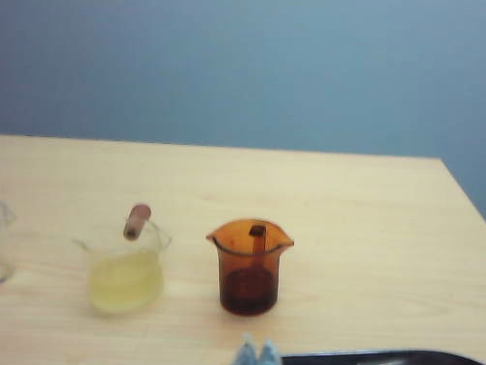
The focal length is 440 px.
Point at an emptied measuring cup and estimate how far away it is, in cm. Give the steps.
Position in the image: (250, 244)
Edge pixels: (245, 219), (265, 310)
Span in the image = sqrt((265 - 245)**2 + (310 - 219)**2) = 93 px
Real span ~ 8.0 cm
Depth = focal length * real span / span in the image = 440 * 8.0 / 93 = 37.8 cm
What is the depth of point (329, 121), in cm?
186.0
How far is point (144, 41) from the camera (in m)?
1.685
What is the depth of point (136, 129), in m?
1.827
